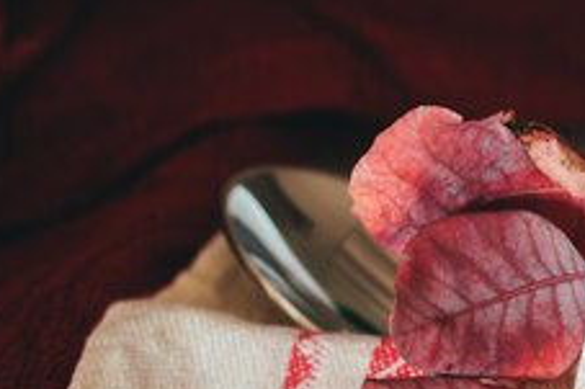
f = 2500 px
> Give me the direct distance from the silver spoon @ (307, 248) to the cluster of red leaves @ (478, 354).
[A] 8.8 cm [B] 13.8 cm
A
